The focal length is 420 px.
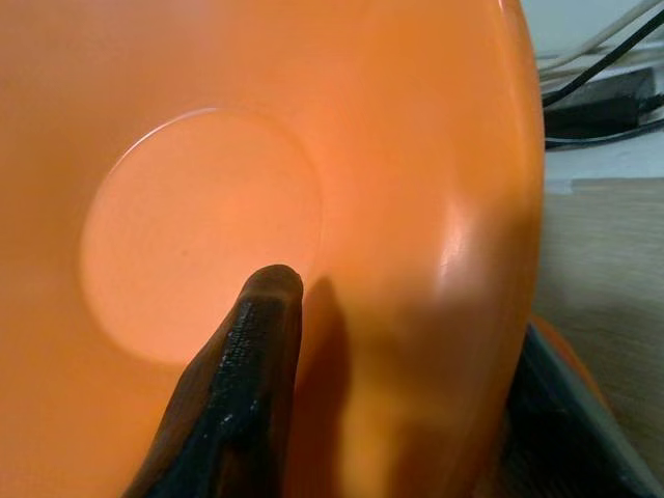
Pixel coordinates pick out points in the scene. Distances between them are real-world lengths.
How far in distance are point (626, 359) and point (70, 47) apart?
9.77 inches

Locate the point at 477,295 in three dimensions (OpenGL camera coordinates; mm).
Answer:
(24, -8, -68)

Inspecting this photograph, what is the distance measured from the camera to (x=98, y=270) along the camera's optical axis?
149mm

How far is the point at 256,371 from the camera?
0.063 metres

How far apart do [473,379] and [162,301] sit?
0.361ft

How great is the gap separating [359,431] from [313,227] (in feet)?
0.214

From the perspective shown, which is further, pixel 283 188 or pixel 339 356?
pixel 283 188

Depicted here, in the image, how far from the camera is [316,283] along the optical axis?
0.118m

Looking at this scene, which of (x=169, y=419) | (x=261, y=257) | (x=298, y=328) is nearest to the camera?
(x=169, y=419)

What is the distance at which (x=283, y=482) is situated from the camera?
0.225 ft

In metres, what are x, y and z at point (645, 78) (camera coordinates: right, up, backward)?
(0.231, 0.123, -0.304)

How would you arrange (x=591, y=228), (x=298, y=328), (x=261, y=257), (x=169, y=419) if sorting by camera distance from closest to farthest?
(x=169, y=419), (x=298, y=328), (x=261, y=257), (x=591, y=228)

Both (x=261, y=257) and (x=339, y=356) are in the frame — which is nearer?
(x=339, y=356)

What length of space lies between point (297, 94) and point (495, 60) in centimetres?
7.5

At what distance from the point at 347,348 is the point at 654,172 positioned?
0.873 feet

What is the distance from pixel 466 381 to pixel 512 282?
17mm

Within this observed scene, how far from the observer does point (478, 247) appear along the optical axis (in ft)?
0.227

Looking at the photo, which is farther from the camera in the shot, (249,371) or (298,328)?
(298,328)

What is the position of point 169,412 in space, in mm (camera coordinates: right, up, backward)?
(-24, -25, -62)

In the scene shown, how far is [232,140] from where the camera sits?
146 millimetres

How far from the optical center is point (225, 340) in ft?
0.225

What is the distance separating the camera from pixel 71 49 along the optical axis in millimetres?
150

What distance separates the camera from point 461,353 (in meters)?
0.067
